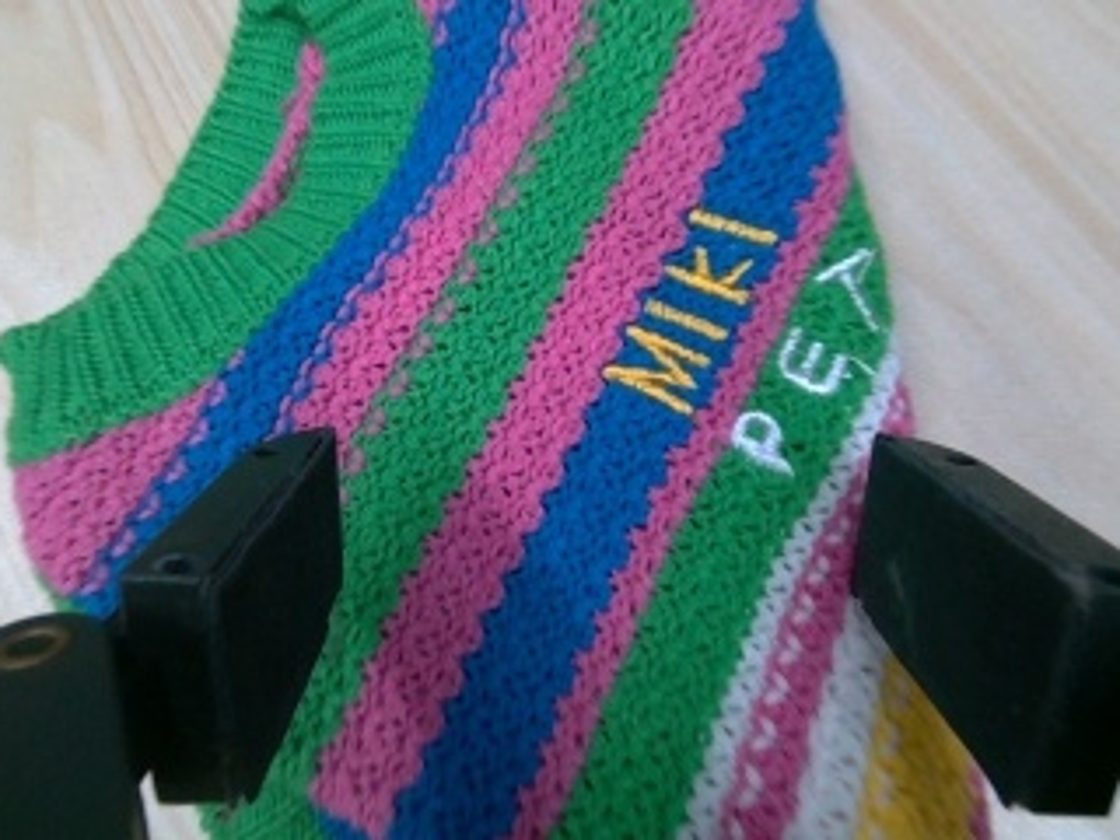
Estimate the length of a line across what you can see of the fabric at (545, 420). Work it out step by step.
Real span ≈ 13.5 cm
Edge pixels: (12, 420), (908, 420)
Apparent span = 908 - 12 = 896 px
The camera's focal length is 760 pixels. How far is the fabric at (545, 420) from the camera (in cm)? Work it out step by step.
Distance = focal length × real span / apparent span = 760 × 13.5 / 896 = 11.5 cm
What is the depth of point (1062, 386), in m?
0.128
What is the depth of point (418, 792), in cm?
8.4
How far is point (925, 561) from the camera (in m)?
0.079
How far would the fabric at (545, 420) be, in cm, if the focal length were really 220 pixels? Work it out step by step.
Distance = focal length × real span / apparent span = 220 × 13.5 / 896 = 3.3 cm
